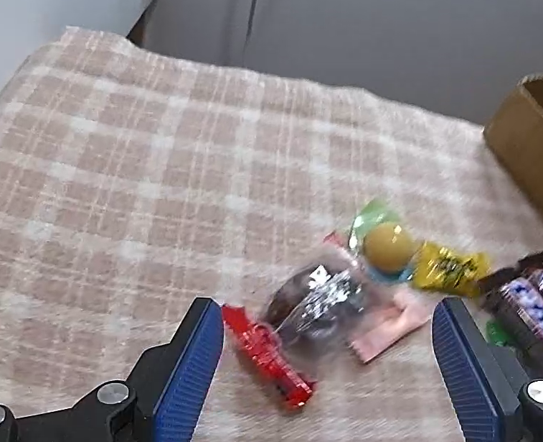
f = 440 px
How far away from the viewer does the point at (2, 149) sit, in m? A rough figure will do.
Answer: 0.21 meters.
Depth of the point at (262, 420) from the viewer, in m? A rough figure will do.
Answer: 0.16 meters.
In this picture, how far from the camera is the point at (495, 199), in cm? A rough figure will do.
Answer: 29 centimeters.
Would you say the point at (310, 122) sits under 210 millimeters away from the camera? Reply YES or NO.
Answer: NO.
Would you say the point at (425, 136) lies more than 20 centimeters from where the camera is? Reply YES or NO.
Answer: YES.
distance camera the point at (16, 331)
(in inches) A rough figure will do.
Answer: 6 inches.
